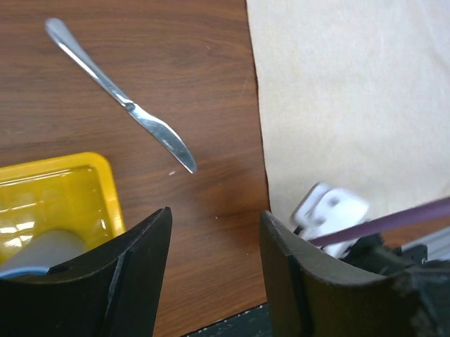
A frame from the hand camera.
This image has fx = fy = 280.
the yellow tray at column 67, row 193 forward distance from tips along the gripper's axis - 103 mm
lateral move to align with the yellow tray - left: 170 mm
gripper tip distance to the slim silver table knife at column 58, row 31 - 276 mm
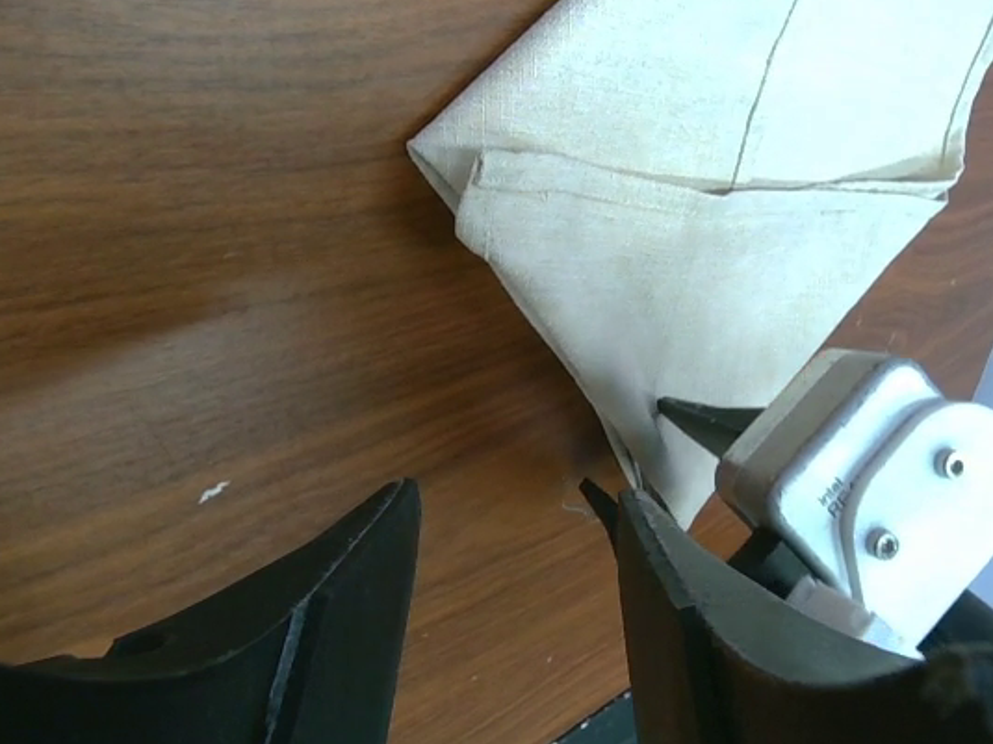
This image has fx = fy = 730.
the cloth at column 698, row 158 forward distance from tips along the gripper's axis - 159 mm
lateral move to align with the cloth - right: 62 mm
